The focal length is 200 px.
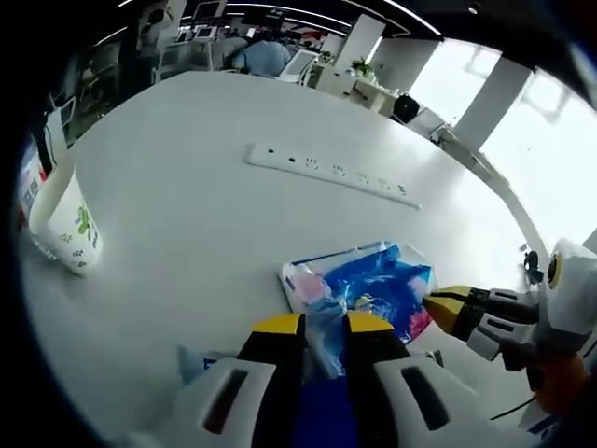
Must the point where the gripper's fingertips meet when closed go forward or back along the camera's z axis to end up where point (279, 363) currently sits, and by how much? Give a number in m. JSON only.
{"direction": "back", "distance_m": 0.060}

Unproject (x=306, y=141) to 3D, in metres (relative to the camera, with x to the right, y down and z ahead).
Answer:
(-0.019, -0.151, 0.315)

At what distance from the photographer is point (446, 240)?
0.959 ft

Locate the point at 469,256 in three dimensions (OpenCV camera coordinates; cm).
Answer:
(29.6, 5.1, 29.9)

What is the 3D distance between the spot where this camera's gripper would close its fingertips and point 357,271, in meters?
0.06

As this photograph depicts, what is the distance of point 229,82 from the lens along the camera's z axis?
43.8 centimetres

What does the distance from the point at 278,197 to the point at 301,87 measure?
2.043 feet

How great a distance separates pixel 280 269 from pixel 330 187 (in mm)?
139

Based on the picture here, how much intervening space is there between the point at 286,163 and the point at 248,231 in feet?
0.41

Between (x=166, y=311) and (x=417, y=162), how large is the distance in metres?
0.59

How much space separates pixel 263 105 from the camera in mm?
367

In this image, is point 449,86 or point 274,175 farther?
point 449,86

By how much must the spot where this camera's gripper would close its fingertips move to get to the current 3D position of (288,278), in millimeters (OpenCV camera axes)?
(-20, -12, 29)

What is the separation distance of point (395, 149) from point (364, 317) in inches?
19.27

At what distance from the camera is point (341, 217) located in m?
0.23

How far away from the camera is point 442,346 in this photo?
0.16 meters

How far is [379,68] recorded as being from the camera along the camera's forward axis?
3.82 meters

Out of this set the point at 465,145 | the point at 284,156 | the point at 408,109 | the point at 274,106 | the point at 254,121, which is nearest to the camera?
the point at 284,156

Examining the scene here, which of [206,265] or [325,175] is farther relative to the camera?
[325,175]

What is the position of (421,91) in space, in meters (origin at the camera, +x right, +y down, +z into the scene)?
(2.039, -2.705, 2.781)

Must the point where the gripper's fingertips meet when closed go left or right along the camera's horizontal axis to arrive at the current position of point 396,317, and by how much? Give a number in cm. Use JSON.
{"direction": "right", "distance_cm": 7.1}

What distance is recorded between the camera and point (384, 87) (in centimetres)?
372.4

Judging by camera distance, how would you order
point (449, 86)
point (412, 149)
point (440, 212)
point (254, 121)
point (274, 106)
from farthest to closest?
point (449, 86) → point (412, 149) → point (274, 106) → point (440, 212) → point (254, 121)

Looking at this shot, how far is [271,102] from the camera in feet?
1.31

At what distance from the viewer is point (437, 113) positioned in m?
2.47

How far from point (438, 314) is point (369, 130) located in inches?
19.58

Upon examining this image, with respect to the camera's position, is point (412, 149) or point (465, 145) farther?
point (465, 145)
